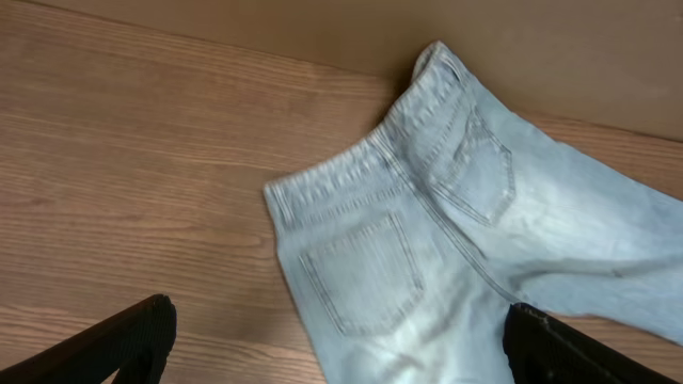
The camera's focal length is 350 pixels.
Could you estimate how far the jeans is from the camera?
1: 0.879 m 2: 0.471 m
2: 0.471 m
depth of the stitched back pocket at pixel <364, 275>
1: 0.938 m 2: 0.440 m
2: 0.440 m
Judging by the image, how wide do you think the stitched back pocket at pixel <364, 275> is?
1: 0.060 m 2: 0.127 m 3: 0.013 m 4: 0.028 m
2: 0.127 m
